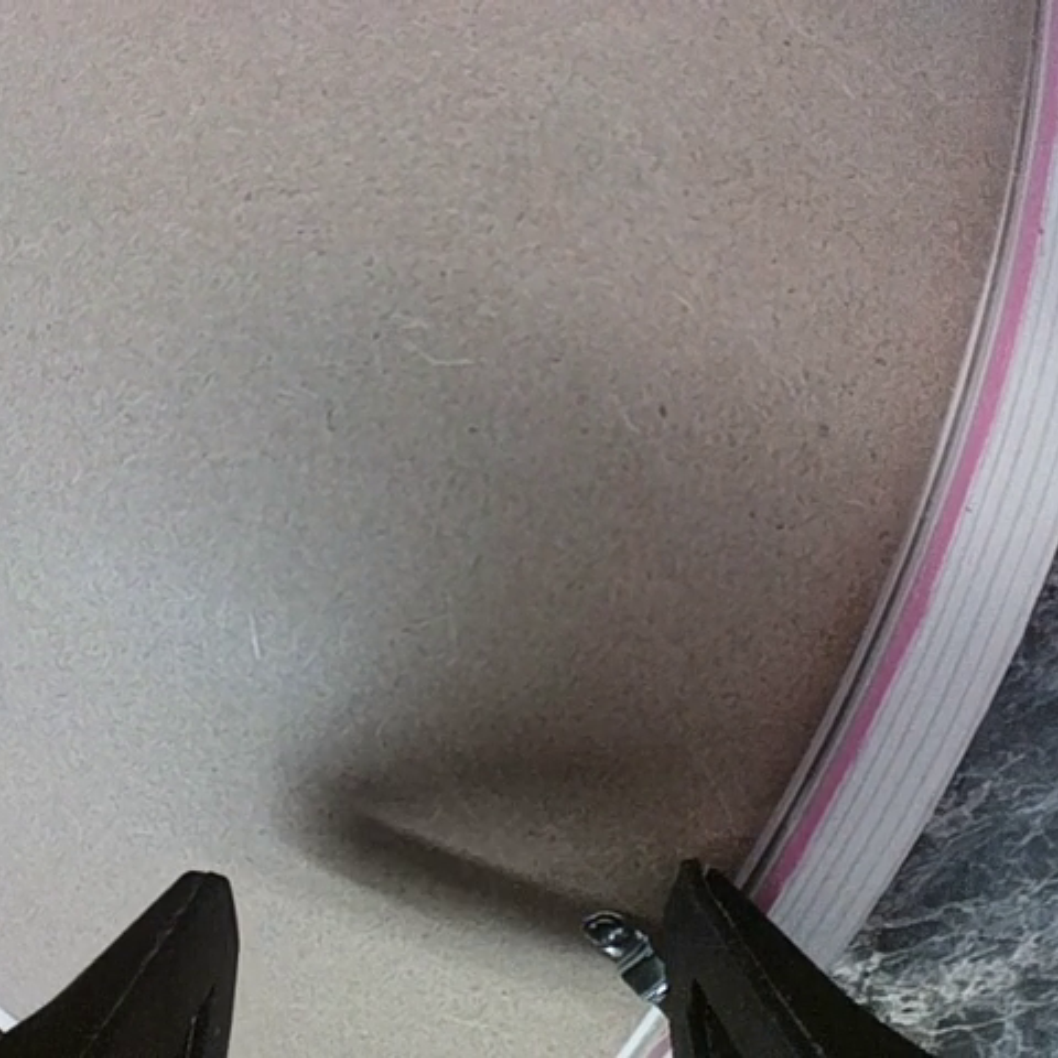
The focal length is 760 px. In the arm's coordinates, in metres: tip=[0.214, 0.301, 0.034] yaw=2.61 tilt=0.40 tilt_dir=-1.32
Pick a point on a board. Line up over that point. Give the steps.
Board: pixel (314, 397)
Going straight down, the gripper lands at: (476, 862)
Error right in the picture ~ -0.025 m
Error up in the picture ~ 0.068 m
Picture right, in the arm's axes = (cos(yaw), sin(yaw)) = (cos(2.61), sin(2.61)) = (-0.862, 0.507)
Picture up, in the arm's axes = (-sin(yaw), cos(yaw)) = (-0.507, -0.862)
Move = error right * picture right + error up * picture up = -0.025 * (-0.862, 0.507) + 0.068 * (-0.507, -0.862) = (-0.013, -0.071) m
Goal = tip + move = (0.214, 0.301) + (-0.013, -0.071) = (0.201, 0.230) m
Length of the move = sqrt((-0.013)**2 + (-0.071)**2) = 0.072 m
Already lined up (within 0.02 m)? 0.072 >= 0.02, so no
